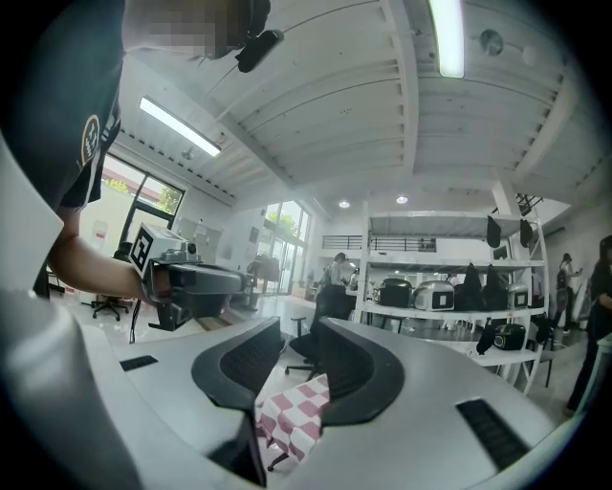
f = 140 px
**Identify the one closer to the camera: the spot at (276,211) or the spot at (224,258). Use a full sentence.**
Of the spot at (224,258) and the spot at (276,211), the one nearer the lens is the spot at (224,258).

**Camera-to-spot at (374,115) range? Use a full sentence.**
From the viewpoint of this photo, the spot at (374,115) is 3.8 ft away.

**What distance separates the spot at (264,201) from the camera? Use a full sentence.**
The distance from the camera to the spot at (264,201) is 9.7 ft.

**Does the camera see the spot at (297,136) from a shorter distance than the spot at (189,201)? True or false?**
true

**What is the distance between the camera and the spot at (324,264)? Use a full sentence.**
The estimated depth of the spot at (324,264) from the camera is 23.0 ft.

**Now find how far the spot at (276,211) is from the spot at (374,115). Use a full sentence.**
Going straight from the spot at (374,115) to the spot at (276,211) covers 14.5 ft.

